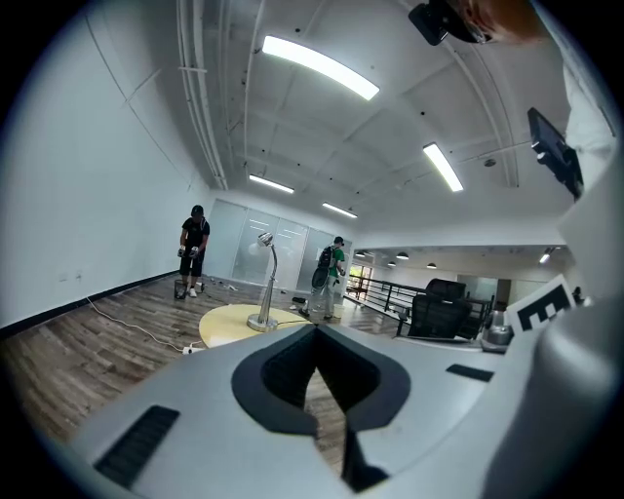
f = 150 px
the spot at <422, 262> depth (from camera): 6.2 metres
viewer distance to the spot at <211, 130>: 1.8 metres
the spot at <188, 179>–the lamp at <265, 307> distance: 4.0 metres
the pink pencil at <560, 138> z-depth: pink pencil not found
